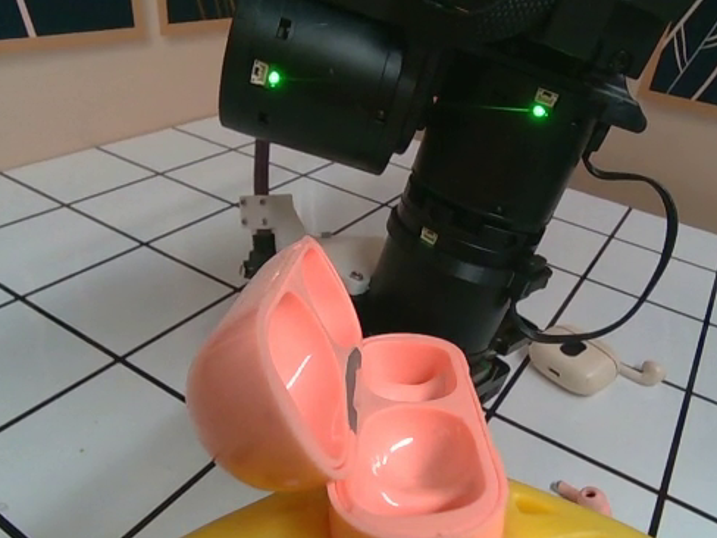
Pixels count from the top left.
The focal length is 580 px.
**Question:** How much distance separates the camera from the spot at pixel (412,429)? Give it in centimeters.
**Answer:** Around 7.9 cm

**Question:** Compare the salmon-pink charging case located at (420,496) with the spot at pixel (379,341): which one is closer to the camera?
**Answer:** The salmon-pink charging case located at (420,496)

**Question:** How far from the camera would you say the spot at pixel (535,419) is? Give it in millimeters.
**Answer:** Around 332 mm

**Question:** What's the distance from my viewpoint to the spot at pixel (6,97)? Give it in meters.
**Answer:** Around 0.548 m

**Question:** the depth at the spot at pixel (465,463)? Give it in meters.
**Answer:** Around 0.073 m

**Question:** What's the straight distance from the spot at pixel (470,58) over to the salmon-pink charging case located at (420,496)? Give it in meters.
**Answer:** Around 0.156 m

